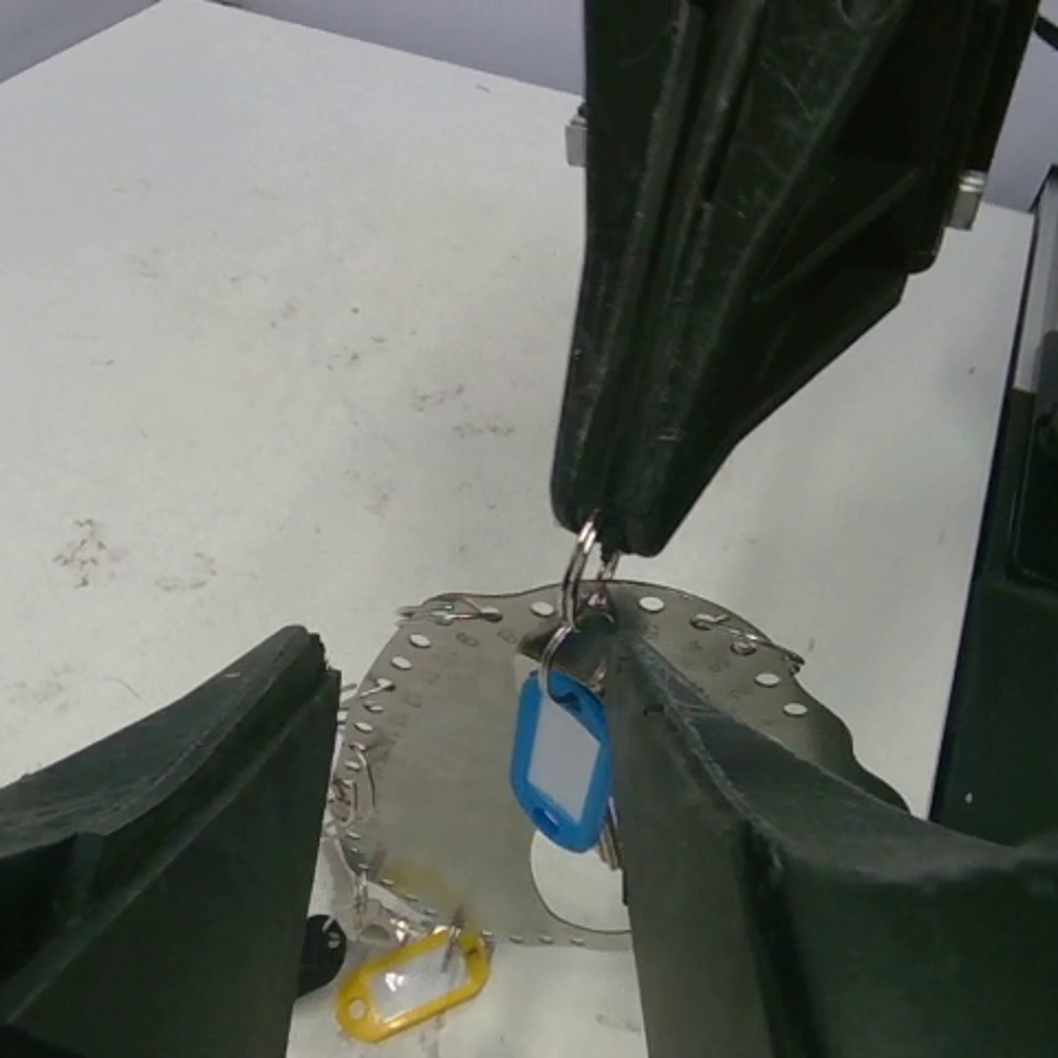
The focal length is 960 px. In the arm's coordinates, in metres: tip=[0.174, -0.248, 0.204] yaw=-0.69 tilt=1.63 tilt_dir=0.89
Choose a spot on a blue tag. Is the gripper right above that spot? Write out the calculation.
Blue tag: at (560, 739)
Where the gripper would land: (441, 1022)
Offset right in the image ≈ 0.018 m
Offset up in the image ≈ -0.002 m
Image right, in the arm's axes = (cos(yaw), sin(yaw)) = (cos(-0.69), sin(-0.69)) = (0.771, -0.637)
Image up, in the arm's axes = (-sin(yaw), cos(yaw)) = (0.637, 0.771)
Move = offset right · image right + offset up · image up = 0.018 · (0.771, -0.637) + (-0.002) · (0.637, 0.771) = (0.013, -0.013) m
Target = tip + move = (0.174, -0.248) + (0.013, -0.013) = (0.187, -0.261) m
Length of the move = √(0.013² + (-0.013)²) = 0.018 m
Lined up (within 0.02 m)? 0.018 < 0.02, so yes
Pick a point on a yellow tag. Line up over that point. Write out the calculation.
Yellow tag: at (400, 990)
Where the gripper would land: (441, 1022)
Offset right in the image ≈ -0.013 m
Offset up in the image ≈ 0.009 m
Image right, in the arm's axes = (cos(yaw), sin(yaw)) = (cos(-0.69), sin(-0.69)) = (0.771, -0.637)
Image up, in the arm's axes = (-sin(yaw), cos(yaw)) = (0.637, 0.771)
Move = offset right · image right + offset up · image up = -0.013 · (0.771, -0.637) + 0.009 · (0.637, 0.771) = (-0.004, 0.015) m
Target = tip + move = (0.174, -0.248) + (-0.004, 0.015) = (0.170, -0.233) m
Length of the move = √((-0.004)² + 0.015²) = 0.016 m
Lined up before moving (within 0.02 m)? 0.016 < 0.02, so yes
